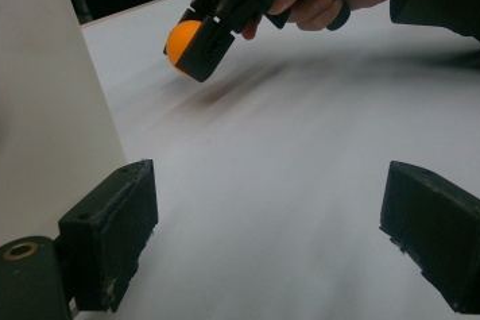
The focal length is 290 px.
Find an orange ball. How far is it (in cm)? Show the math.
Pixel: (184, 33)
Endpoints: (168, 55), (191, 20)
Span in pixels = sqrt((191 - 168)^2 + (55 - 20)^2) = 42 px
Physical span ≈ 3.0 cm
Distance = focal length * physical span / span in pixels = 290 * 3.0 / 42 = 20.7 cm
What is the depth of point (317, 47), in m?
0.335
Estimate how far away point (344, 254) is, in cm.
14.1
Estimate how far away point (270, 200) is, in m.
0.169
